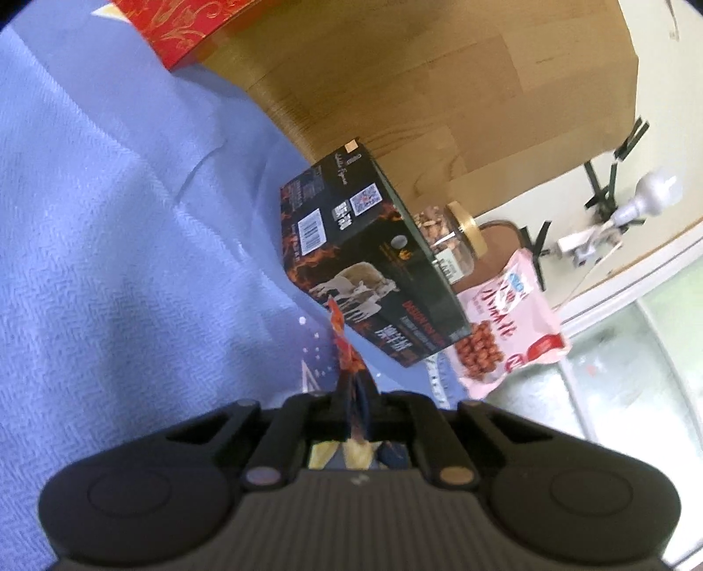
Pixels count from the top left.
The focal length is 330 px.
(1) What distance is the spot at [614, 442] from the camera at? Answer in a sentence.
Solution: The estimated depth of the spot at [614, 442] from the camera is 52.3 centimetres.
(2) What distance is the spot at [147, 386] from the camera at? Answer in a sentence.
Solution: The estimated depth of the spot at [147, 386] from the camera is 8.7 centimetres.
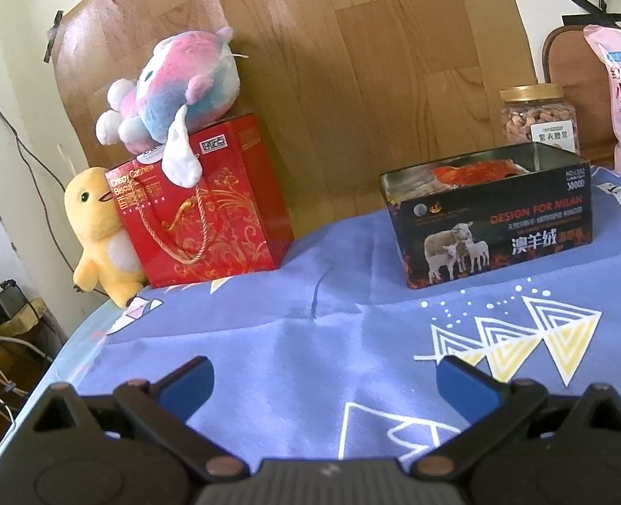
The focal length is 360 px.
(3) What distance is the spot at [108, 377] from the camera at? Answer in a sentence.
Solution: The estimated depth of the spot at [108, 377] from the camera is 33.7 centimetres.
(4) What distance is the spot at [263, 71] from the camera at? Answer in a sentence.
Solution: The estimated depth of the spot at [263, 71] from the camera is 46.3 centimetres.
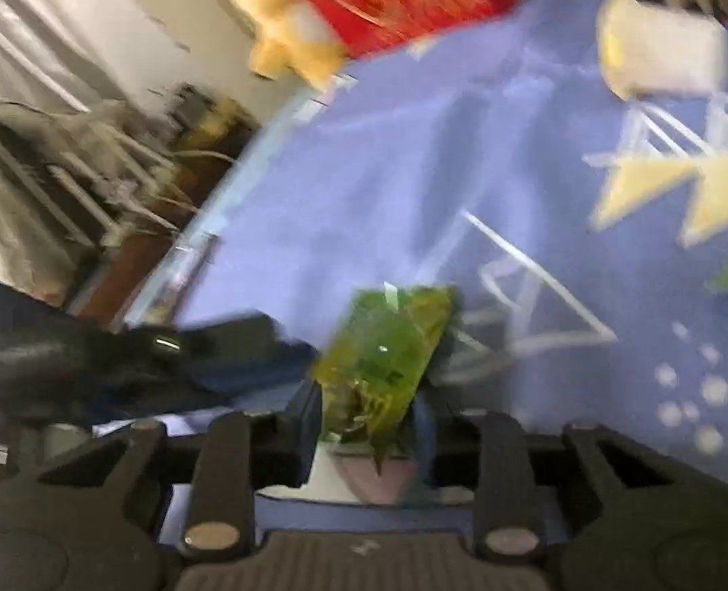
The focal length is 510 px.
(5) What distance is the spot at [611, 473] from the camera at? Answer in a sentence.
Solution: The estimated depth of the spot at [611, 473] from the camera is 6.9 centimetres.
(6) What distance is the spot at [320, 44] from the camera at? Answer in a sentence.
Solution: The estimated depth of the spot at [320, 44] from the camera is 53.4 centimetres.
